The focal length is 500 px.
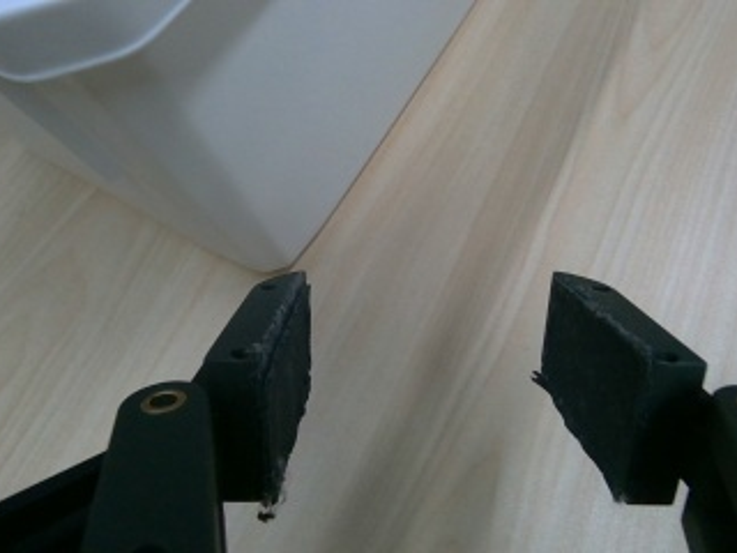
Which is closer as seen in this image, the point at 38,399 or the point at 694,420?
the point at 694,420

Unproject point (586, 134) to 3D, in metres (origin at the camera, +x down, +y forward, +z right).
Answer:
(-0.057, 0.199, 0.088)

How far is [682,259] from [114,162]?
188 mm

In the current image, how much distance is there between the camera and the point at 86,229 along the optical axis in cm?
21.3

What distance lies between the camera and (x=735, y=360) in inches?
6.34

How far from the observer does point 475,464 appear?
6.33 inches

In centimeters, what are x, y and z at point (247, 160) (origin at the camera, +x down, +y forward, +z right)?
(-3.0, 13.2, -3.2)

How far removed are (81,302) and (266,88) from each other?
130mm

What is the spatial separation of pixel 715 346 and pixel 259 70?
0.545 ft

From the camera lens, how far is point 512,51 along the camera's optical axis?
0.219m

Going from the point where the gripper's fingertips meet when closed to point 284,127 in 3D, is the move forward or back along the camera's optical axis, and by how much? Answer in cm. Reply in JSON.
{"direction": "forward", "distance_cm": 2.6}

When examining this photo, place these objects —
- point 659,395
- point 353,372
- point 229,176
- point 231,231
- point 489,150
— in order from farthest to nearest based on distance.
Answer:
point 489,150 > point 353,372 > point 231,231 > point 229,176 > point 659,395

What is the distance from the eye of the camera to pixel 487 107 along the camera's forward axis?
0.689 ft

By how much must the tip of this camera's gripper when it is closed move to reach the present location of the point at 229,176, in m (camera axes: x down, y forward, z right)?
(-0.033, 0.016, -0.049)

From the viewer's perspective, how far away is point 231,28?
105 mm

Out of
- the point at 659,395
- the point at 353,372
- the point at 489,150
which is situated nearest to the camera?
the point at 659,395

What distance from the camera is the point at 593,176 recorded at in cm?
19.2

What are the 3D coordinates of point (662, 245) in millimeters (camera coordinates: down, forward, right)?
(-11, 179, 108)

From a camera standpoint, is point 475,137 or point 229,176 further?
point 475,137

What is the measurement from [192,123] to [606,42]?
0.191 meters

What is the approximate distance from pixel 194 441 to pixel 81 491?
0.73 inches

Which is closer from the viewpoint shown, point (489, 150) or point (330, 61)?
point (330, 61)

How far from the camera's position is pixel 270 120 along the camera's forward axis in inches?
5.20

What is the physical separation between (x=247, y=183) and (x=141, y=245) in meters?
0.093

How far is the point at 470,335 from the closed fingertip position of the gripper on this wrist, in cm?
6.8

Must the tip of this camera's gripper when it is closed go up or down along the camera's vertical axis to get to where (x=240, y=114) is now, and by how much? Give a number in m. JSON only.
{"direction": "up", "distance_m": 0.046}

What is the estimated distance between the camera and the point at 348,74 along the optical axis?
15.7 centimetres
